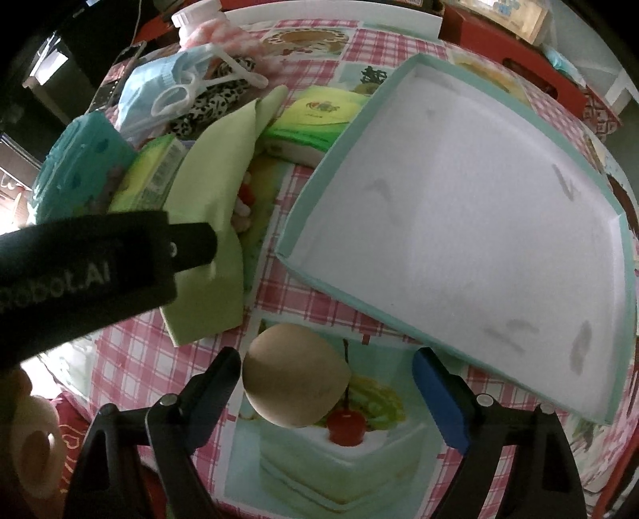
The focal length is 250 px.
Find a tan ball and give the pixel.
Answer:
(296, 375)

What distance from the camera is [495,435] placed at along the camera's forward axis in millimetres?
50

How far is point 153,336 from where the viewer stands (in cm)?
12.8

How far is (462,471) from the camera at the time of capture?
0.04 m

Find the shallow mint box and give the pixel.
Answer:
[459,207]

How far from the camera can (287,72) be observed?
175 millimetres
